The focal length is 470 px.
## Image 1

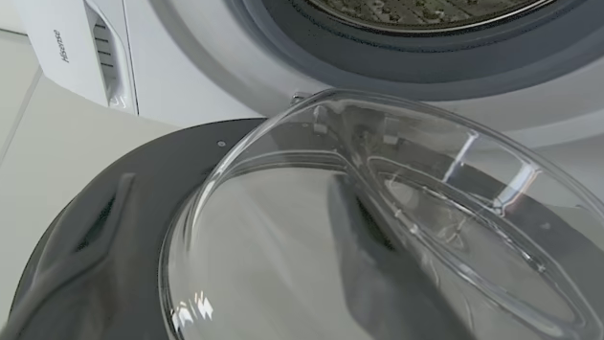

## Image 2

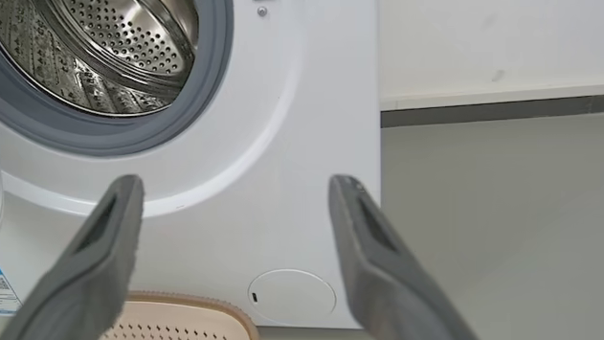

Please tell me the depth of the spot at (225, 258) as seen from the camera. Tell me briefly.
Roughly 23.4 inches from the viewpoint.

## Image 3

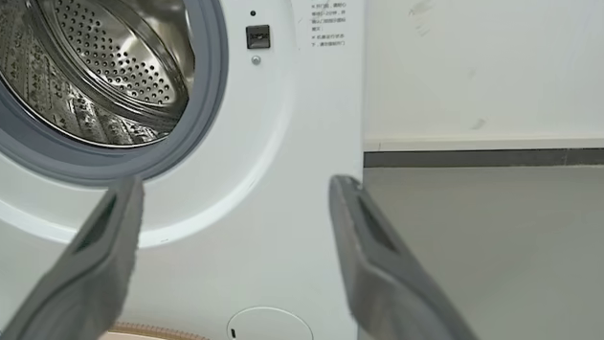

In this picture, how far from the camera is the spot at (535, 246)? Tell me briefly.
I'd say 36.4 inches.

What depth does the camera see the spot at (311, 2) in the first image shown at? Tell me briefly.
It's about 19.1 inches away.

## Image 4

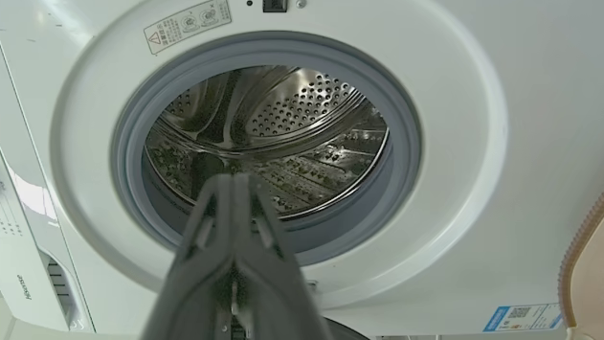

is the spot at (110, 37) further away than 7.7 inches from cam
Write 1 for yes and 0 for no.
1

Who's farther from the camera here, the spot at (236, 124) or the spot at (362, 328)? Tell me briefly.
It's the spot at (236, 124).

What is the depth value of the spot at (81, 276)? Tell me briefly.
Somewhere near 23.1 inches.

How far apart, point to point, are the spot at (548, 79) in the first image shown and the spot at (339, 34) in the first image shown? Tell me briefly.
About 7.8 inches.

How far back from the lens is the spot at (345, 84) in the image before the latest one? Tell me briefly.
Roughly 17.7 inches from the viewpoint.

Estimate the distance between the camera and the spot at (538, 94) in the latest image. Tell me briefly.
I'd say 19.2 inches.

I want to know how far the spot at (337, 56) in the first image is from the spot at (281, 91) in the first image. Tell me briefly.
Straight line: 3.1 inches.

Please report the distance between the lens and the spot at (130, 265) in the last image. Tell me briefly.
Around 23.9 inches.

